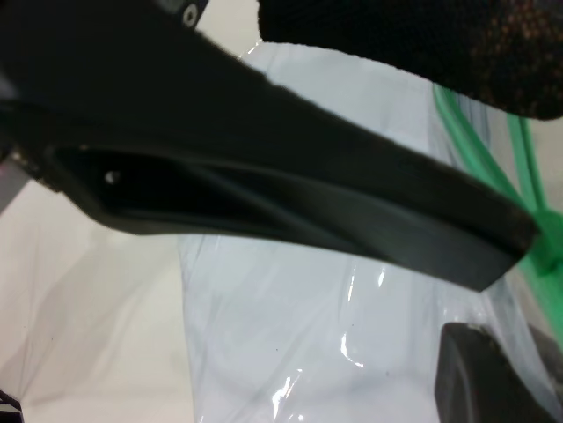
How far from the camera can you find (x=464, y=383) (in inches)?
3.86

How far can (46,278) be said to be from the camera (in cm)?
47.9

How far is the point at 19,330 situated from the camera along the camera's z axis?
1.579 ft

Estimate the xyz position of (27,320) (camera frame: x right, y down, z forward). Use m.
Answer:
(-0.219, 0.092, 0.475)

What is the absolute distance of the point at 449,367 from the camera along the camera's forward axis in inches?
4.18

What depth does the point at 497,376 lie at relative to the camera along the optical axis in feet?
0.331

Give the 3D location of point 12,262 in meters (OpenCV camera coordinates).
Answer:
(-0.270, 0.047, 0.552)

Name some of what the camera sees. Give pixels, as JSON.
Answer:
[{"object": "bag", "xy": [290, 317]}]

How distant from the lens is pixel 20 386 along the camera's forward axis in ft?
1.462

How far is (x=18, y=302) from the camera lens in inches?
19.95

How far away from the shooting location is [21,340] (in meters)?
0.473
